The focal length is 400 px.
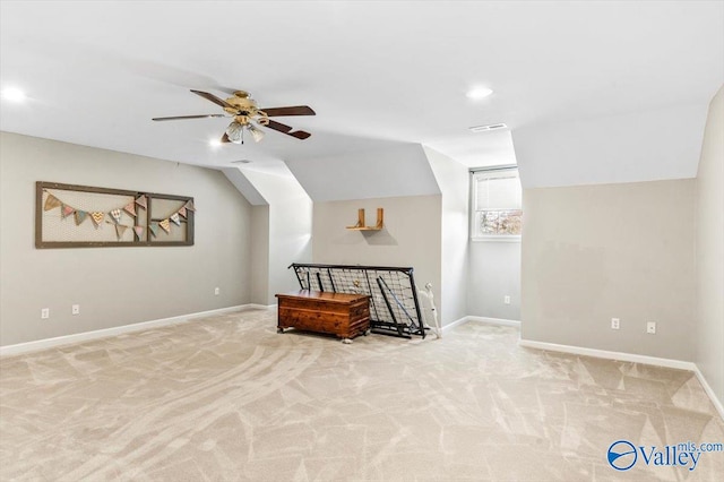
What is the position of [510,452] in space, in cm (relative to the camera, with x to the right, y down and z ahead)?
(96, 137, 258)

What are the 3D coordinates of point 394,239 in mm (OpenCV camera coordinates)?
(499, -26, 6176)

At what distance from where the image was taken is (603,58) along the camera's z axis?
2.69m

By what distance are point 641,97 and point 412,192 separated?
3.07 metres

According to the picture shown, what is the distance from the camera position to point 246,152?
18.9 ft

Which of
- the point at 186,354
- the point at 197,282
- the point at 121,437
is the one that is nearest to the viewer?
the point at 121,437

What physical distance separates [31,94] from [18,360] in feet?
9.48

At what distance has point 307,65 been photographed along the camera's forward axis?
2.86 meters

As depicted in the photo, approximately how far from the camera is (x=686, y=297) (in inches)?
170

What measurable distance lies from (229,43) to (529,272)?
4357mm

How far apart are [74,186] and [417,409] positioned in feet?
16.8

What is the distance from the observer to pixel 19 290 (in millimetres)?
4777

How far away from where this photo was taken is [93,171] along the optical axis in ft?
17.9

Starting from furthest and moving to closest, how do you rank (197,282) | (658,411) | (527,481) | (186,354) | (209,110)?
1. (197,282)
2. (186,354)
3. (209,110)
4. (658,411)
5. (527,481)

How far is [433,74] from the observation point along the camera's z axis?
3.00 meters

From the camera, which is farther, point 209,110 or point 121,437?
point 209,110

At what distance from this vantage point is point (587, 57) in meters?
2.68

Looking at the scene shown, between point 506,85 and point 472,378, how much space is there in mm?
2702

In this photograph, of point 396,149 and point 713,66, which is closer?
point 713,66

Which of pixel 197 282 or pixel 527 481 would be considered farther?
pixel 197 282

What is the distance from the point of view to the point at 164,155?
19.7ft

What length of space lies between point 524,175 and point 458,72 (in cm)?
254

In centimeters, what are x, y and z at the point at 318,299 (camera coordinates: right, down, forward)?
(-60, 80, 548)
